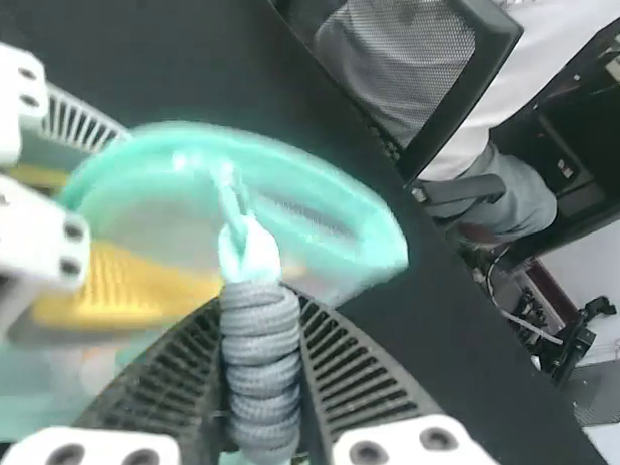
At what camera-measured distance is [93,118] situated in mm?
159

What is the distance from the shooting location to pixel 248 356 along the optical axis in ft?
0.335

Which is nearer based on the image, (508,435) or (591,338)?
(508,435)

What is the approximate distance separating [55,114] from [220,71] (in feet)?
1.184

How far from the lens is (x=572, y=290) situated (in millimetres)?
1477

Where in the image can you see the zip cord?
[258, 364]

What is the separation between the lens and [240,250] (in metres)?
0.113

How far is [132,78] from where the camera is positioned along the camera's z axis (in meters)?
0.422

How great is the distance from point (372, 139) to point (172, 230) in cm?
43.2

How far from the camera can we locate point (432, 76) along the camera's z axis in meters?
0.569

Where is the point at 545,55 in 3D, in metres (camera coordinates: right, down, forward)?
(0.305, -0.229, 0.596)

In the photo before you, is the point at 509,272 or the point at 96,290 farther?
the point at 509,272

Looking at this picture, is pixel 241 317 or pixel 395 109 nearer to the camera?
pixel 241 317

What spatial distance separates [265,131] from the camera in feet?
1.543

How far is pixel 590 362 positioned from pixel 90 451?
4.961ft

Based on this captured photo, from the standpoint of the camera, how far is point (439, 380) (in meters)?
0.424

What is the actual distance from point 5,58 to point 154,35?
36.6cm

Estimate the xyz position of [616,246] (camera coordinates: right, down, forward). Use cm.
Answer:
(89.8, 3.9, 135.5)
